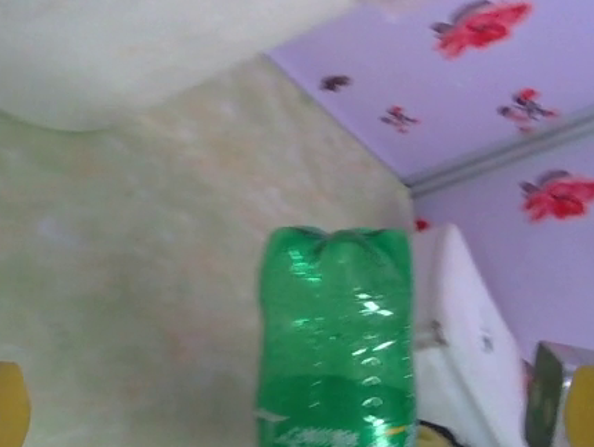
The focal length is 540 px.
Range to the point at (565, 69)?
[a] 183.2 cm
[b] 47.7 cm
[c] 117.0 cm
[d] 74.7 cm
d

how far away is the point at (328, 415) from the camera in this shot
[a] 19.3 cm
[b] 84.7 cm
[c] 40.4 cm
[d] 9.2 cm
a

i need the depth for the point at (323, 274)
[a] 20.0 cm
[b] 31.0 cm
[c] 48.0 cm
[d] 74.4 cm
a

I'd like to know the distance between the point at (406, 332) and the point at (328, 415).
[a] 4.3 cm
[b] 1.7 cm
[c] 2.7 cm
a

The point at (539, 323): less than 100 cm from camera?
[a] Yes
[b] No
a

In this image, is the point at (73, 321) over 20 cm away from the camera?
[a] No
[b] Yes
b

